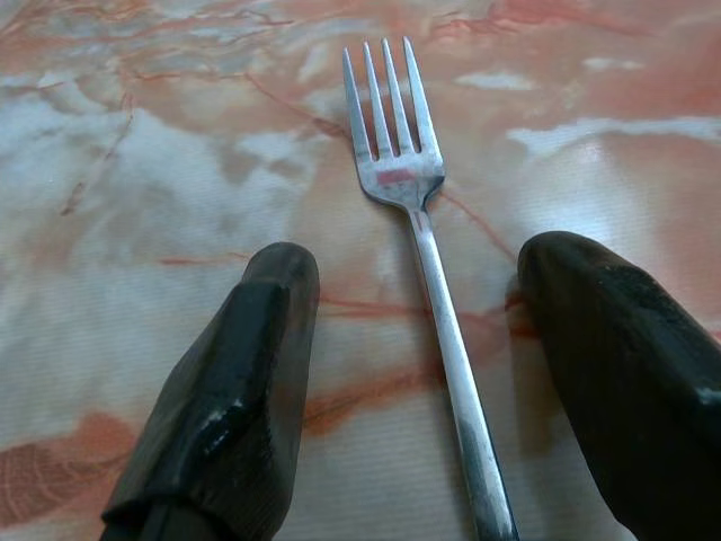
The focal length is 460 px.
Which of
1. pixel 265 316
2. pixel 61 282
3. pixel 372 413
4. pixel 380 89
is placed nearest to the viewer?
pixel 265 316

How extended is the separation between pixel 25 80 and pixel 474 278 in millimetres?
190

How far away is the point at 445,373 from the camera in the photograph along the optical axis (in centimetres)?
9.6

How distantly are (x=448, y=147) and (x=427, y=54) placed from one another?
1.82 inches

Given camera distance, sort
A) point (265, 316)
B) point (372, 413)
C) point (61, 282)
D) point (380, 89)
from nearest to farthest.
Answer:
point (265, 316) < point (372, 413) < point (61, 282) < point (380, 89)

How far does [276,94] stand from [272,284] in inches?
3.81

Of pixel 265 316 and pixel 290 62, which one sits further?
pixel 290 62

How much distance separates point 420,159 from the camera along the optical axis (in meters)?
0.128

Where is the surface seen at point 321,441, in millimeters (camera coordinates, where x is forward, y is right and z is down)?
(92, -8, 35)

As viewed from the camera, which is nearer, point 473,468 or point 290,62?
point 473,468

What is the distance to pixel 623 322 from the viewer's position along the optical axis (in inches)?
2.57

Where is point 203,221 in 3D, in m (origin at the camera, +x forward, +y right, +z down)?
(0.127, -0.044, -0.013)

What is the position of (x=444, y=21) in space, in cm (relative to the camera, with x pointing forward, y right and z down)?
(16.7, 3.1, -9.0)

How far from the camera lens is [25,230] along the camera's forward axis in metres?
0.134

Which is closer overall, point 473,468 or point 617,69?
point 473,468

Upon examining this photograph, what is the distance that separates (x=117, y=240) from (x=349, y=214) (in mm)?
66

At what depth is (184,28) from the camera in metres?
0.187

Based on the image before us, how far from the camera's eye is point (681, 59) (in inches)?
5.59

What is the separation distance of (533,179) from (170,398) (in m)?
0.103

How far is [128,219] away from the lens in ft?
0.431

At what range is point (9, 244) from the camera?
5.18 inches

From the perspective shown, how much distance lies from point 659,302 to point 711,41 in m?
0.129

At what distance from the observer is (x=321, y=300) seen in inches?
4.31
